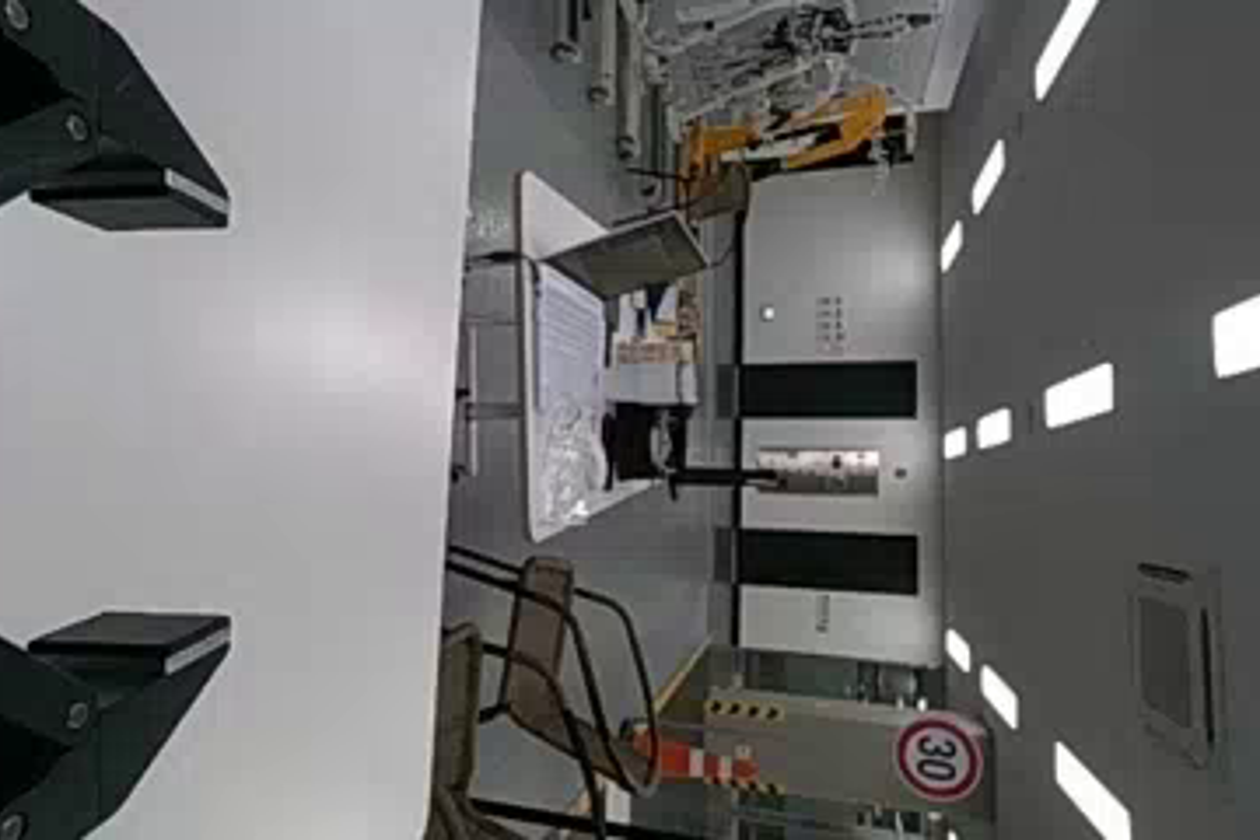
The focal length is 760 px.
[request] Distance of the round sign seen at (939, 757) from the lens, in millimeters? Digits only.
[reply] 4219
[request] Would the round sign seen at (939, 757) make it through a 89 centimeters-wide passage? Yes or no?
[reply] yes
